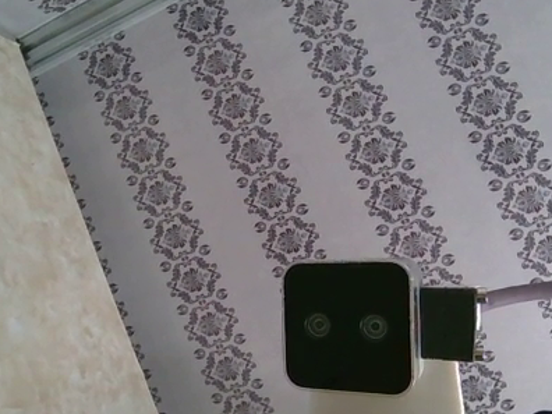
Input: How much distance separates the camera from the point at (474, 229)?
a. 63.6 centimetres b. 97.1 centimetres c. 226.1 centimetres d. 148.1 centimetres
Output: a
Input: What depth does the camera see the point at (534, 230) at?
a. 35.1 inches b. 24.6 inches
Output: b
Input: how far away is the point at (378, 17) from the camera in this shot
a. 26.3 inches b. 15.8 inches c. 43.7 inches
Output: a
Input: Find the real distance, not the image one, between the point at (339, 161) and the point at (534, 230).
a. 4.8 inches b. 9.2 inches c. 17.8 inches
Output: b
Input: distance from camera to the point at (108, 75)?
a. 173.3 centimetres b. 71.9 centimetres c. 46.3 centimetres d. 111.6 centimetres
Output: b
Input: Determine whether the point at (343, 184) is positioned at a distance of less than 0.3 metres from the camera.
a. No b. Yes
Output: a
